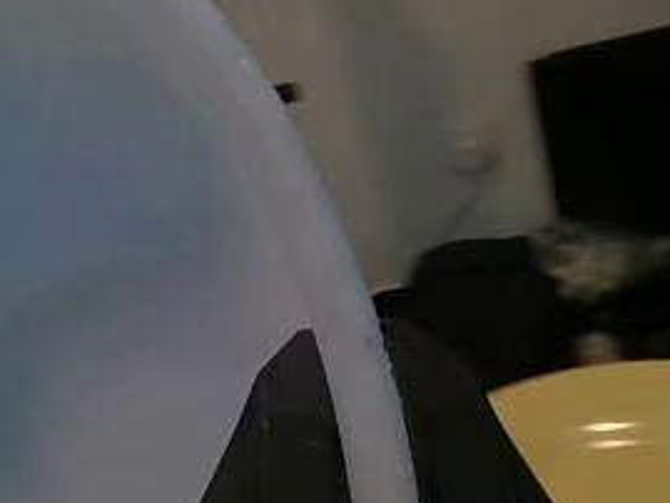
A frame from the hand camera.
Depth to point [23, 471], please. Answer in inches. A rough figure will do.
5
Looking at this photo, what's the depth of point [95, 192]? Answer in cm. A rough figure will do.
11
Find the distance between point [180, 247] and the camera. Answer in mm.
109
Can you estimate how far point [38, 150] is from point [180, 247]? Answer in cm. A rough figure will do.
2
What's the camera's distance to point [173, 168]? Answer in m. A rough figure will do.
0.10
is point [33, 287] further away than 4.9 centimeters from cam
yes
